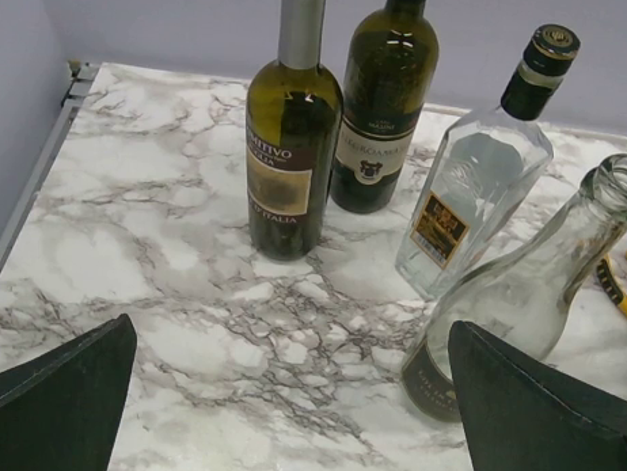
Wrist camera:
fingertip-to-darker green bottle at (x=382, y=97) lateral offset ... Right 6cm.
distance, fingertips to the silver-necked green bottle at (x=291, y=164) ... 28cm.
the darker green bottle at (x=382, y=97) range from camera ... 44cm.
